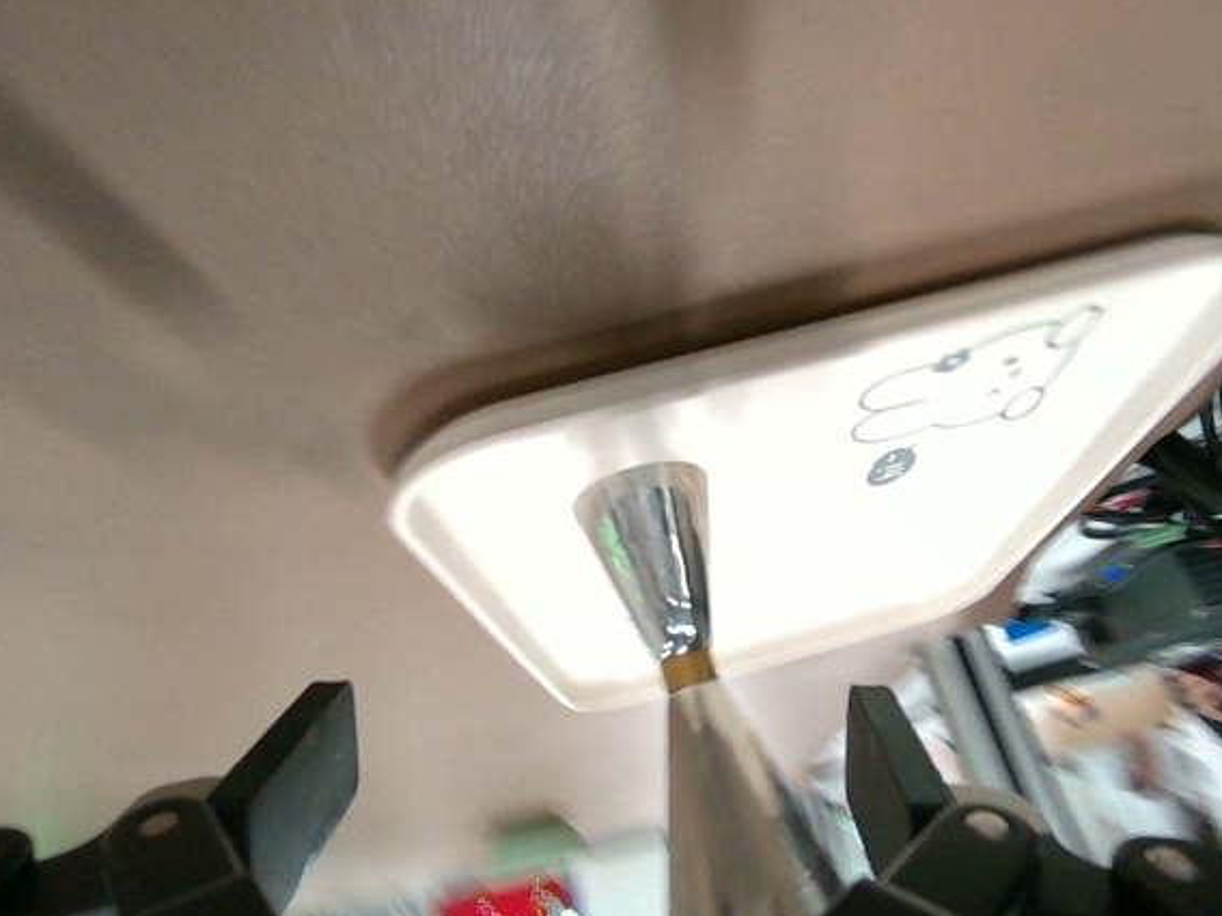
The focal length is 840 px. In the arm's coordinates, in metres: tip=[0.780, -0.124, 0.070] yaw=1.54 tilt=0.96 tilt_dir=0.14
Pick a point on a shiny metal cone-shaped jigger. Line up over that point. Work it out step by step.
Shiny metal cone-shaped jigger: at (748, 863)
Going straight down, the gripper lands at: (533, 440)
Offset right in the image ≈ 0.023 m
Offset up in the image ≈ -0.018 m
Image right, in the arm's axes = (cos(yaw), sin(yaw)) = (cos(1.54), sin(1.54)) = (0.031, 1.000)
Image up, in the arm's axes = (-sin(yaw), cos(yaw)) = (-1.000, 0.031)
Move = offset right * image right + offset up * image up = 0.023 * (0.031, 1.000) + (-0.018) * (-1.000, 0.031) = (0.019, 0.022) m
Goal = tip + move = (0.780, -0.124) + (0.019, 0.022) = (0.799, -0.102) m
Distance to move = sqrt(0.019^2 + 0.022^2) = 0.029 m
Lined up before the move (within 0.02 m)? 0.029 >= 0.02, so no
